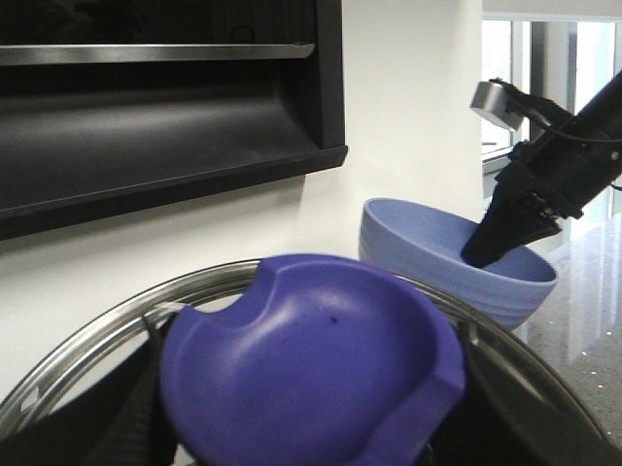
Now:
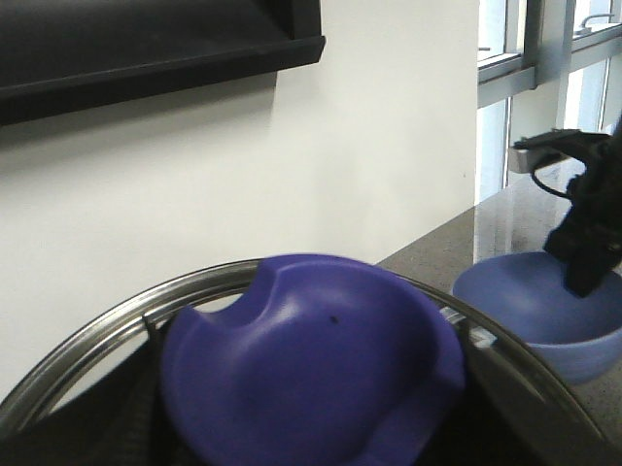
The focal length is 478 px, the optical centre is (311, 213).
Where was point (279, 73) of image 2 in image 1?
[308, 175]
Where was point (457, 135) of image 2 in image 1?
hidden
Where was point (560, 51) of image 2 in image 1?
hidden
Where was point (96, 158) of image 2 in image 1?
[155, 244]
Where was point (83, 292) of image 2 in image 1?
hidden
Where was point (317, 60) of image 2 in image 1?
[340, 164]
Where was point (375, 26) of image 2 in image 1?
[390, 134]
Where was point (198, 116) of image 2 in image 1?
[239, 209]
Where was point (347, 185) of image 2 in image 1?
hidden
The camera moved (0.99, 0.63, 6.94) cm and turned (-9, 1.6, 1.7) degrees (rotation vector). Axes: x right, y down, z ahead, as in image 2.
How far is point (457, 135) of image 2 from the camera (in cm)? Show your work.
In image 1: hidden, so can't triangulate
Estimated depth ≈ 73.9 cm
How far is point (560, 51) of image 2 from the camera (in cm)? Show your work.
In image 1: hidden, so can't triangulate
Estimated depth ≈ 144.8 cm
